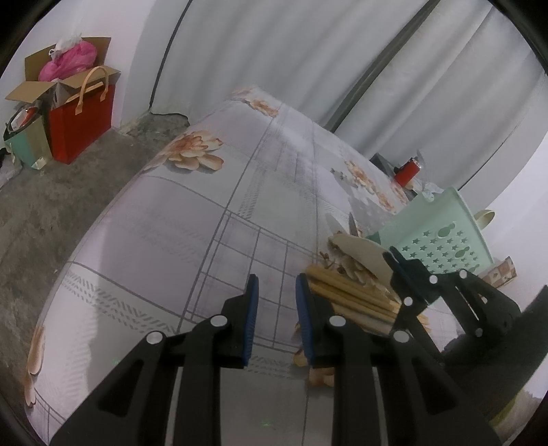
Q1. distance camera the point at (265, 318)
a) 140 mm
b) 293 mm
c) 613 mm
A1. a

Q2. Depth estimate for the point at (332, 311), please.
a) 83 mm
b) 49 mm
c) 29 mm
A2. a

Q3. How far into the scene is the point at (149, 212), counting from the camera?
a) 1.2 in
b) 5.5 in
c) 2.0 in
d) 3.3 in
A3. b

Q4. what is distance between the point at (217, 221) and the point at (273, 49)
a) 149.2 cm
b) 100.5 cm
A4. b

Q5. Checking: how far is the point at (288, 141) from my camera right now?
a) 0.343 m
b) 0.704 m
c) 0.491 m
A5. a

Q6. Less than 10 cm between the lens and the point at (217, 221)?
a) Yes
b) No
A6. b

